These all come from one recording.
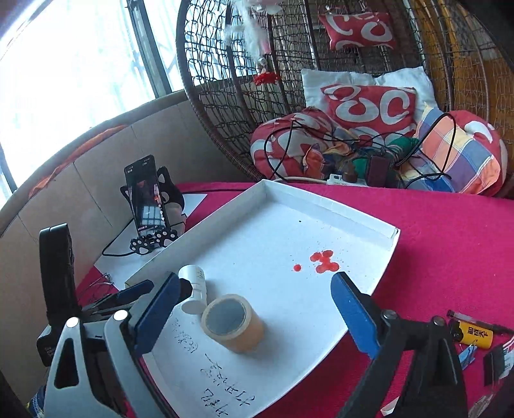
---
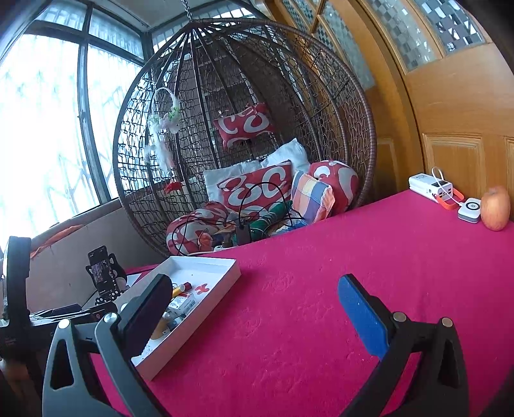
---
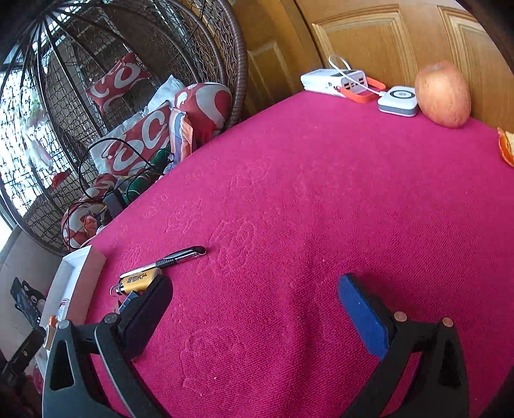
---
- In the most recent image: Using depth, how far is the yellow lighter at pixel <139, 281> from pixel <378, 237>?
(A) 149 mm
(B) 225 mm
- B
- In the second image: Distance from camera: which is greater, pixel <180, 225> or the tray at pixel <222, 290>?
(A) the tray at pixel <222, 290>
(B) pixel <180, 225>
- B
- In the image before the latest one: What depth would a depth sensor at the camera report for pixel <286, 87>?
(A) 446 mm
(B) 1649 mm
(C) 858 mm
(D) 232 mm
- C
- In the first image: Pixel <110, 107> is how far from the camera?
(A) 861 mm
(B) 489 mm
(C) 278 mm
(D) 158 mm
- B
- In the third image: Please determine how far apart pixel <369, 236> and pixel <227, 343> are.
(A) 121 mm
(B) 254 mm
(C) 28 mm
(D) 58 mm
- A
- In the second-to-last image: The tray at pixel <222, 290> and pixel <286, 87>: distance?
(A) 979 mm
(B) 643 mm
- A
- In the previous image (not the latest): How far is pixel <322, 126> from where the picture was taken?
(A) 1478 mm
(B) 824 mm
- B
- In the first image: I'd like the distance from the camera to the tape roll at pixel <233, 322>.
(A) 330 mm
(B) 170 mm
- B
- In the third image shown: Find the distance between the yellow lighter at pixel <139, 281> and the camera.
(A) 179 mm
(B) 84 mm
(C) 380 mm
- A
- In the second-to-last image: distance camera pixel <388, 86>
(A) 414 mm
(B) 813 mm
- A
